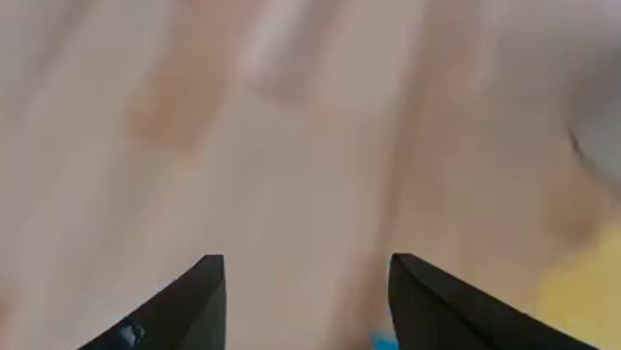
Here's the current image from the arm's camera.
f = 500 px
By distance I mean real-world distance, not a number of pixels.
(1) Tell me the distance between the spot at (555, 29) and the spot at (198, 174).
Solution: approx. 244 millimeters
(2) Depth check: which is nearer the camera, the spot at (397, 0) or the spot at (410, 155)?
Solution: the spot at (410, 155)
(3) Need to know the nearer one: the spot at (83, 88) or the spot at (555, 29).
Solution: the spot at (83, 88)
